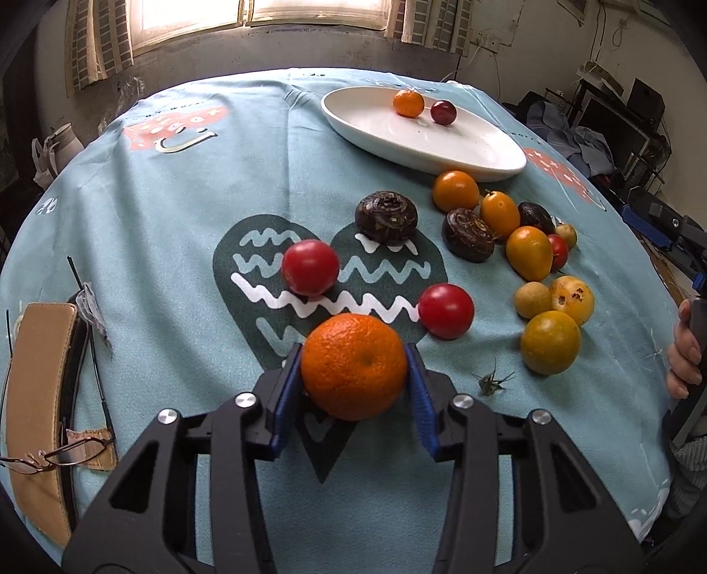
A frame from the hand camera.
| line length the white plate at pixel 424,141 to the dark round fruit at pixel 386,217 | 17.8 cm |
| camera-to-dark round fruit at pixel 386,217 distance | 17.1 cm |
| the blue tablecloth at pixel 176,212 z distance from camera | 16.5 cm |
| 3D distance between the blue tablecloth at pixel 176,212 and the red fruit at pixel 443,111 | 35.7 cm |
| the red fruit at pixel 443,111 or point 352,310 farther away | the red fruit at pixel 443,111 |
